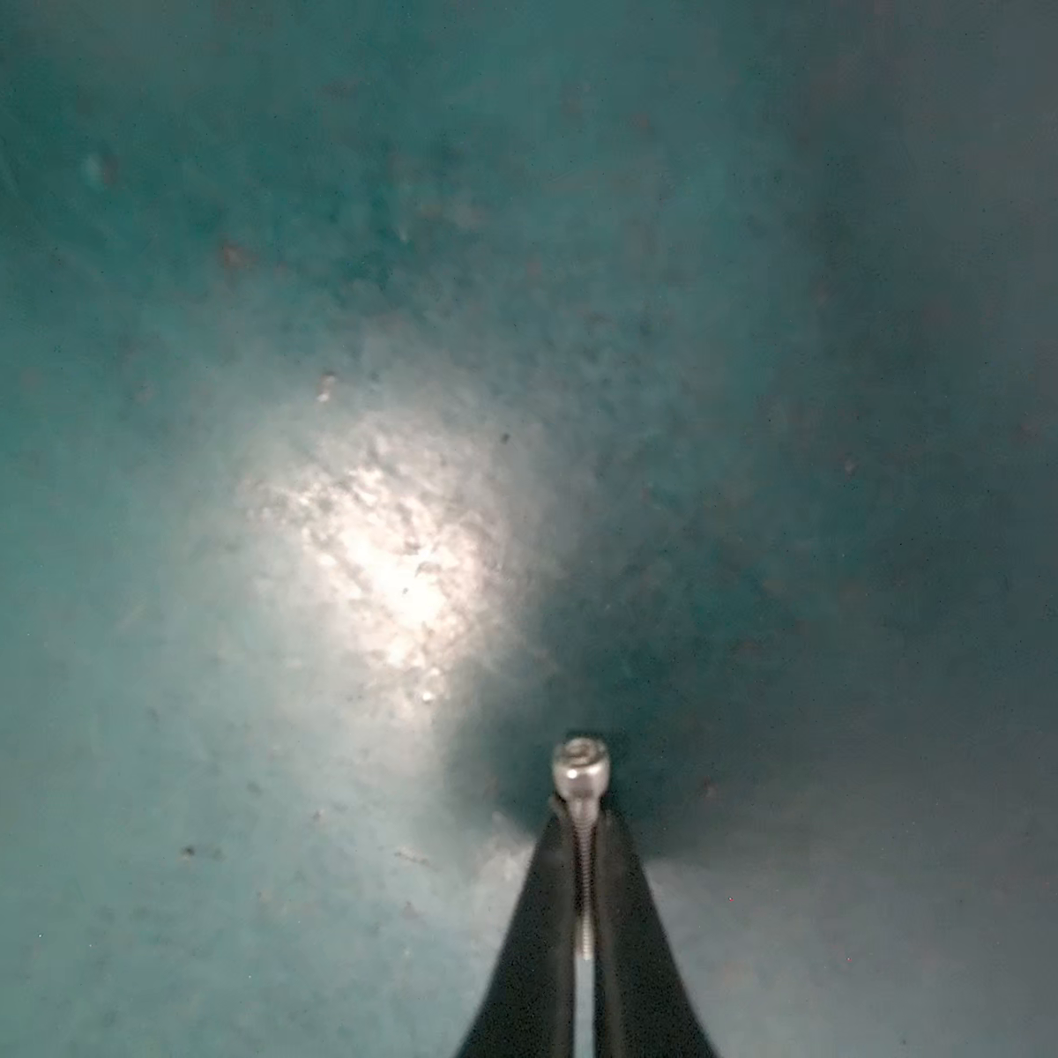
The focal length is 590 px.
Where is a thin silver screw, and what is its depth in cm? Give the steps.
Pixel: (582, 755)
Edges: (581, 737), (581, 955)
Span in pixels = 955 − 737 = 218 px
Actual span ≈ 3.7 cm
Distance from the camera = focal length × actual span / span in pixels = 590 × 3.7 / 218 = 10.0 cm
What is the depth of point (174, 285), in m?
0.084
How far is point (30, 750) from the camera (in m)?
0.101
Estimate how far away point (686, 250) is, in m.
0.079
